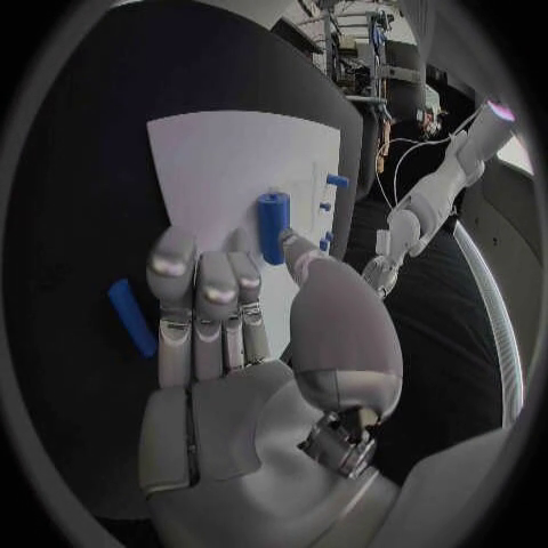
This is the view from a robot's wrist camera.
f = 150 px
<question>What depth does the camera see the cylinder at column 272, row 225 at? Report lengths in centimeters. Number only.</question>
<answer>14.3</answer>
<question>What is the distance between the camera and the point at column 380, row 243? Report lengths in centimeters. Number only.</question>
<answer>32.7</answer>
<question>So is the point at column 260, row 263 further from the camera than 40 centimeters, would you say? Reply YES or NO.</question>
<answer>NO.</answer>
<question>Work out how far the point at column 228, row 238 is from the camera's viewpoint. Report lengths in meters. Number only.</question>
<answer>0.136</answer>
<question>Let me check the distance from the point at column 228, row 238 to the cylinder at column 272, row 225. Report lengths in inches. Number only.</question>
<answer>1.6</answer>
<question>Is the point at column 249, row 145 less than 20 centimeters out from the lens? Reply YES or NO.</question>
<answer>YES.</answer>
